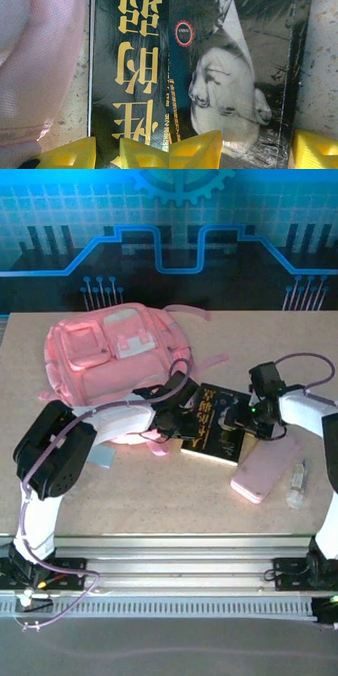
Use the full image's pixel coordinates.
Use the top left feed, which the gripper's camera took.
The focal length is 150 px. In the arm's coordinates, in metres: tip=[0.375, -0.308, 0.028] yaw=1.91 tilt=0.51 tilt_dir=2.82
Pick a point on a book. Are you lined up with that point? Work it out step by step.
Book: pixel (136, 76)
Spot straight below the gripper: (107, 144)
Gap right in the image: about 0.018 m
Gap up in the image: about 0.044 m
Image right, in the arm's axes = (cos(yaw), sin(yaw)) = (cos(1.91), sin(1.91)) = (-0.333, 0.943)
Image up, in the arm's axes = (-sin(yaw), cos(yaw)) = (-0.943, -0.333)
Move = gap right * image right + gap up * image up = 0.018 * (-0.333, 0.943) + 0.044 * (-0.943, -0.333) = (-0.047, 0.002) m
Goal = tip + move = (0.375, -0.308) + (-0.047, 0.002) = (0.328, -0.306) m
Distance to move = sqrt((-0.047)^2 + 0.002^2) = 0.047 m
Lined up (within 0.02 m)? 0.047 >= 0.02, so no
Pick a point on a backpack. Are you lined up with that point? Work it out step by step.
Backpack: pixel (22, 76)
Spot straight below the gripper: (107, 144)
Gap right in the image: about -0.045 m
Gap up in the image: about 0.043 m
Image right, in the arm's axes = (cos(yaw), sin(yaw)) = (cos(1.91), sin(1.91)) = (-0.333, 0.943)
Image up, in the arm's axes = (-sin(yaw), cos(yaw)) = (-0.943, -0.333)
Move = gap right * image right + gap up * image up = -0.045 * (-0.333, 0.943) + 0.043 * (-0.943, -0.333) = (-0.026, -0.057) m
Goal = tip + move = (0.375, -0.308) + (-0.026, -0.057) = (0.349, -0.365) m
Distance to move = sqrt((-0.026)^2 + (-0.057)^2) = 0.063 m
Lined up (within 0.02 m)? 0.063 >= 0.02, so no
